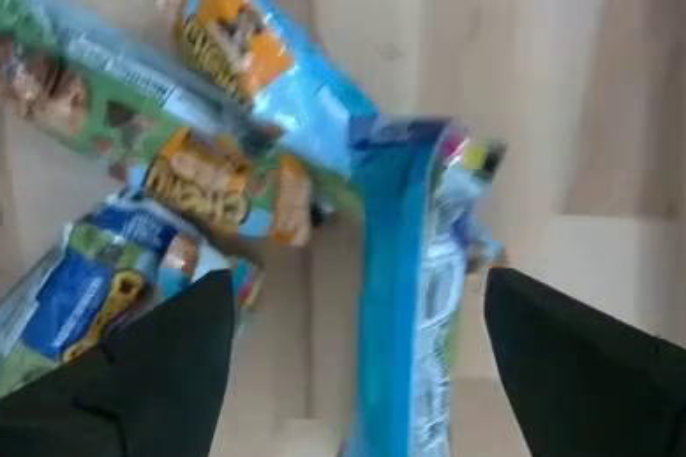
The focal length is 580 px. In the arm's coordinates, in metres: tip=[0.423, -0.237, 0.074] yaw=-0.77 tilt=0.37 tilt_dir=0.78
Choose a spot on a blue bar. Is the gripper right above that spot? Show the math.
Blue bar: pixel (402, 311)
Going straight down, the gripper lands at: (361, 278)
Gap right in the picture: about 0.010 m
Gap up in the picture: about -0.007 m
Picture right, in the arm's axes = (cos(yaw), sin(yaw)) = (cos(-0.77), sin(-0.77)) = (0.718, -0.696)
Picture up, in the arm's axes = (-sin(yaw), cos(yaw)) = (0.696, 0.718)
Move = gap right * picture right + gap up * picture up = 0.010 * (0.718, -0.696) + (-0.007) * (0.696, 0.718) = (0.002, -0.012) m
New position = tip + move = (0.423, -0.237) + (0.002, -0.012) = (0.425, -0.249) m
Distance to move = sqrt(0.002^2 + (-0.012)^2) = 0.012 m
Lined up (within 0.02 m)? 0.012 < 0.02, so yes
